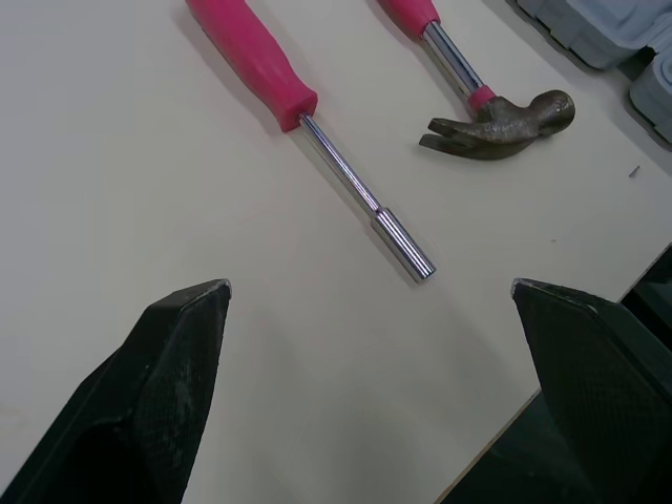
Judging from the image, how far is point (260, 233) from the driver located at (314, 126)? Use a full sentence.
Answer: The segment joining point (260, 233) and the driver located at (314, 126) has a length of 2.1 inches.
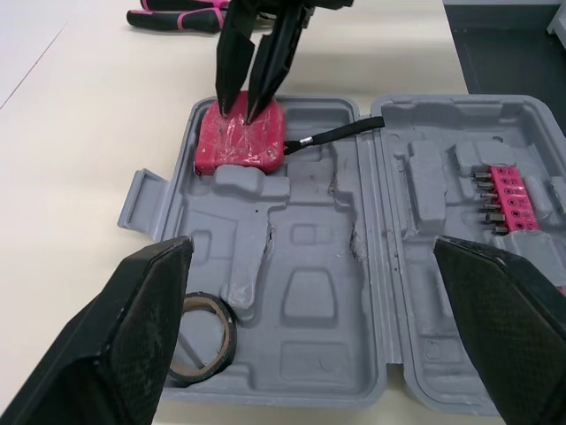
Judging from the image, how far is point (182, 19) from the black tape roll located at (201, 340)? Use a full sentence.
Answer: The segment joining point (182, 19) and the black tape roll located at (201, 340) has a length of 12.1 inches.
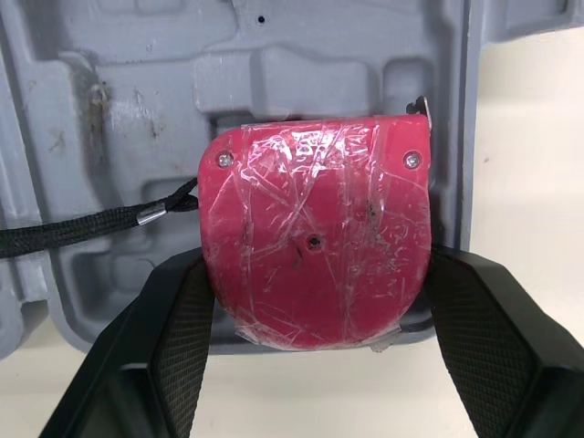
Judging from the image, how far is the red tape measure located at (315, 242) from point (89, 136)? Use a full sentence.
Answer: The segment joining the red tape measure located at (315, 242) and point (89, 136) has a length of 2.7 inches.
